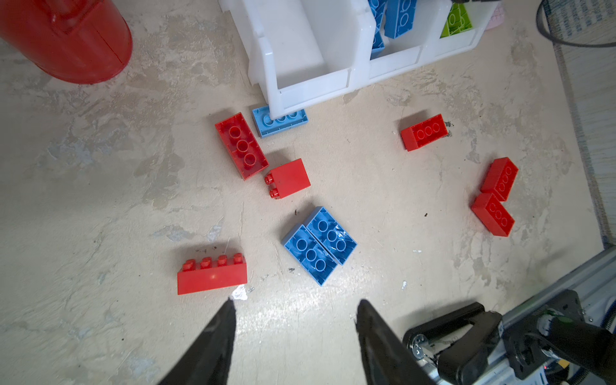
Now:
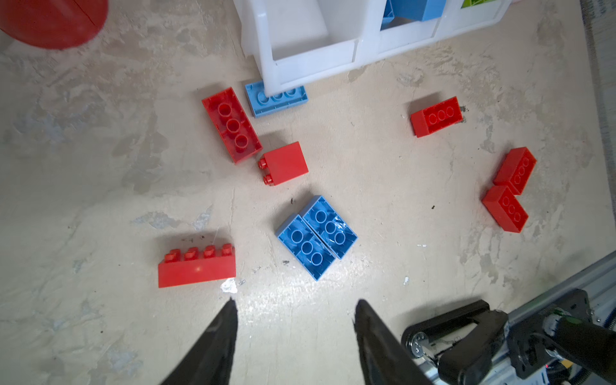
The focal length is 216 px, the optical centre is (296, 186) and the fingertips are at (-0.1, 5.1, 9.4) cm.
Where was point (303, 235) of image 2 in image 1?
[307, 243]
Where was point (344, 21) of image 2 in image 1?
[338, 51]
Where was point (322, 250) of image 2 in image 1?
[325, 257]
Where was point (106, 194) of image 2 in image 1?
[128, 211]
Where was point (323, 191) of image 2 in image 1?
[324, 202]
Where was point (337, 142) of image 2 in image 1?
[335, 158]
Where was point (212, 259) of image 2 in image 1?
[225, 267]
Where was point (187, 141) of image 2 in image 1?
[201, 161]
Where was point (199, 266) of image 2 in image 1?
[213, 274]
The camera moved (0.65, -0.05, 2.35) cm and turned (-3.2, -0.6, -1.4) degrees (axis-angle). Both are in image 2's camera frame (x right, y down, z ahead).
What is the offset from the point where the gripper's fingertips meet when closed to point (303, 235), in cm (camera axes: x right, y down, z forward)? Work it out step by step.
Match in image 1: (307, 243)
Lens distortion: small
Corrected for the turn = (307, 243) rotated by (3.2, 0.6, 1.4) degrees = (308, 231)
Parallax in x = 308 - 303 = 5 px, too small to triangulate
Depth ≈ 22.7 cm
Right of the camera ≈ 0.7 cm
Down from the camera ≈ 4.8 cm
Offset = (right, down, depth) - fingertips = (0.7, 4.8, 22.7) - (-0.1, 5.1, 9.4) = (0.8, -0.3, 13.3) cm
Between the fingers? no
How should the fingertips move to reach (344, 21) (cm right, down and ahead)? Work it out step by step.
Match in image 1: (338, 51)
Lens distortion: small, but non-square pixels can throw off triangulation
Depth ≈ 23.3 cm
Right of the camera ≈ 5.3 cm
Down from the camera ≈ -16.7 cm
Offset = (right, down, depth) - fingertips = (5.3, -16.7, 23.3) - (-0.1, 5.1, 9.4) = (5.4, -21.8, 13.9) cm
Between the fingers? no
